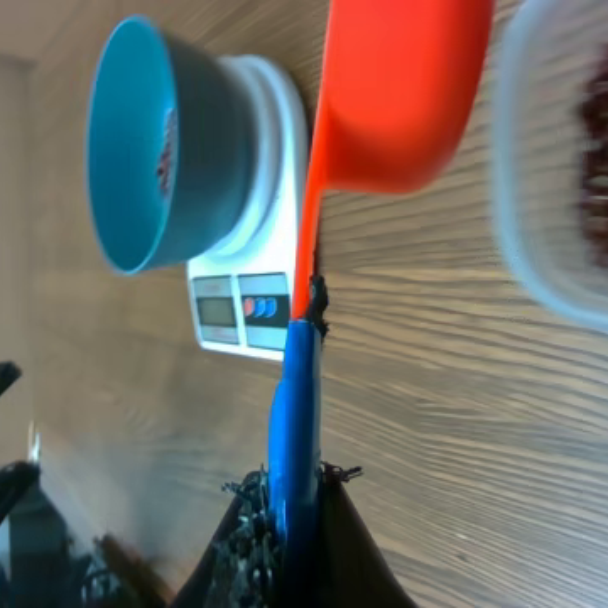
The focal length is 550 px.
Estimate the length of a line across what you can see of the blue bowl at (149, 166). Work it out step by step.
Real size: about 13.4 cm
Opposite edges: (169, 38), (169, 264)
Apparent size = 264 - 38 = 226 px
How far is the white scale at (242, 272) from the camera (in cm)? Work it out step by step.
Real size: about 21.6 cm
Opposite edges: (231, 351), (264, 59)
Apparent size = sqrt((264 - 231)^2 + (351 - 59)^2) = 294 px
Distance = focal length * real size / apparent size = 550 * 21.6 / 294 = 40.4 cm
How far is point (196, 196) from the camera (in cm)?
32.6
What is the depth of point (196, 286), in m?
0.468
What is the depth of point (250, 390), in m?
0.446
